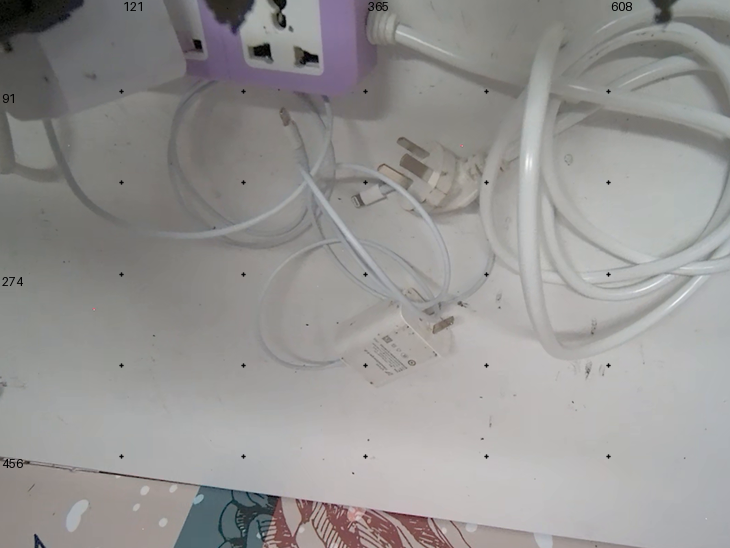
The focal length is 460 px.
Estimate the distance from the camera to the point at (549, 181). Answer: The distance between the lens and the point at (549, 181) is 0.220 m.
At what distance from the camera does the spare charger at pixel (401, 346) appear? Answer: The z-distance from the camera to the spare charger at pixel (401, 346) is 0.285 m.
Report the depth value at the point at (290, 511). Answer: From the viewpoint of this photo, the point at (290, 511) is 0.522 m away.
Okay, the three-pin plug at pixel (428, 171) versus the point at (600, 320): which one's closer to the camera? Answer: Of the two, the three-pin plug at pixel (428, 171) and the point at (600, 320), the one nearest the camera is the three-pin plug at pixel (428, 171).
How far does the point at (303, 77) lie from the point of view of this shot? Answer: The distance between the lens and the point at (303, 77) is 0.203 m.
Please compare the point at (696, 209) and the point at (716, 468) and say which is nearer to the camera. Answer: Of the point at (696, 209) and the point at (716, 468), the shallower in depth is the point at (696, 209).
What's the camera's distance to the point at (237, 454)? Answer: The estimated depth of the point at (237, 454) from the camera is 0.458 m.
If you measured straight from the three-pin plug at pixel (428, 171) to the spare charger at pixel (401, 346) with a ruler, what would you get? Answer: The distance separating the three-pin plug at pixel (428, 171) and the spare charger at pixel (401, 346) is roughly 0.108 m.
